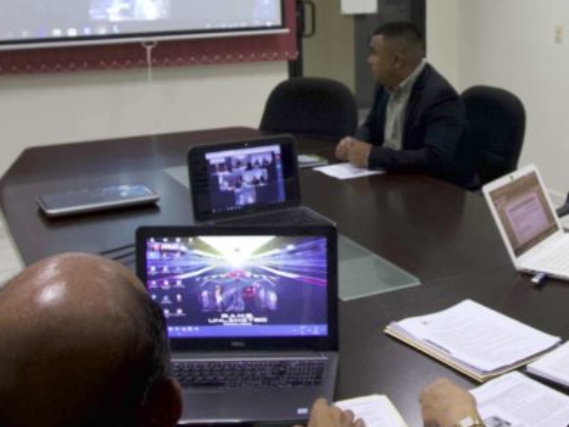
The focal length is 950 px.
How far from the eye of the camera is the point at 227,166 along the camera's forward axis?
2.63 meters

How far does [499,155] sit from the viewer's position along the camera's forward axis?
3659 mm

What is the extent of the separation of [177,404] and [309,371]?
65 centimetres

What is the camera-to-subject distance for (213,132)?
429 cm

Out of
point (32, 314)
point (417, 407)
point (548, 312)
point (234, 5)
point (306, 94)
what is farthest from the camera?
point (234, 5)

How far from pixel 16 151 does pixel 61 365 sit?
4.43 meters

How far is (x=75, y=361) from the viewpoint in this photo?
0.90m

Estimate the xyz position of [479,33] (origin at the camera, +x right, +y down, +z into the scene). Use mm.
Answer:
(1227, -1128, 5854)

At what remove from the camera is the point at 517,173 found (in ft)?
7.42

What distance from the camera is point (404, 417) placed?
1.50 meters

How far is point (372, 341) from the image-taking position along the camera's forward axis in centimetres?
179

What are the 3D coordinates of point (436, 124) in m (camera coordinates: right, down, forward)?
(0.55, -0.32, 3.38)

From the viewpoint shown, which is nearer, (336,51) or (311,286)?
(311,286)

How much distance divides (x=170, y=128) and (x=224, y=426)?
403 centimetres

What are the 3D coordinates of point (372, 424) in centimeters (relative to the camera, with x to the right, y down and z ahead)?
(14, 33, 147)

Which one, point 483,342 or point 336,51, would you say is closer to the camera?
point 483,342

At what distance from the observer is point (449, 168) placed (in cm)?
326

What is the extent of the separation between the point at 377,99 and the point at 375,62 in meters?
0.25

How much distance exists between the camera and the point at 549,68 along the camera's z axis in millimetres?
5291

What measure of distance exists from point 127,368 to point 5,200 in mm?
2312

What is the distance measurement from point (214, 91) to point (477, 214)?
3045 mm

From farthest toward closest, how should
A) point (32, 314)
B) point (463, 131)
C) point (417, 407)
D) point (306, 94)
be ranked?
point (306, 94) > point (463, 131) > point (417, 407) > point (32, 314)

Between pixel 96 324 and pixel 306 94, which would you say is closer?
pixel 96 324
